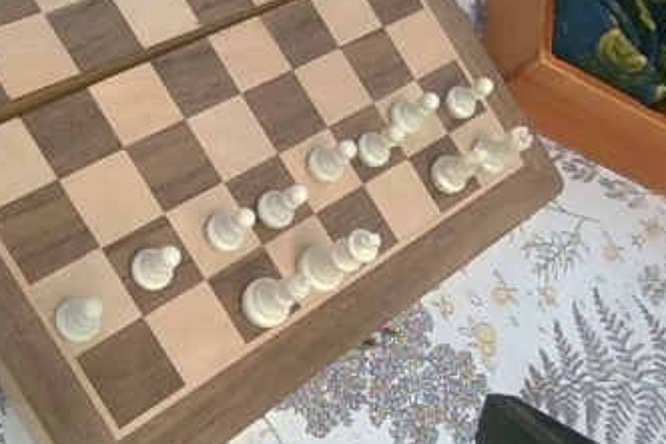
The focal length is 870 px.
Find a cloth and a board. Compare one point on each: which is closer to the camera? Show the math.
Cloth: at (616, 13), depth ≈ 42.8 cm
Board: at (89, 179), depth ≈ 32.5 cm
Compare the depths: 32.5 < 42.8
Answer: board
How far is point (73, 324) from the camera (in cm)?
30.5
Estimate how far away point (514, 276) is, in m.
0.442
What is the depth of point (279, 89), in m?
0.375
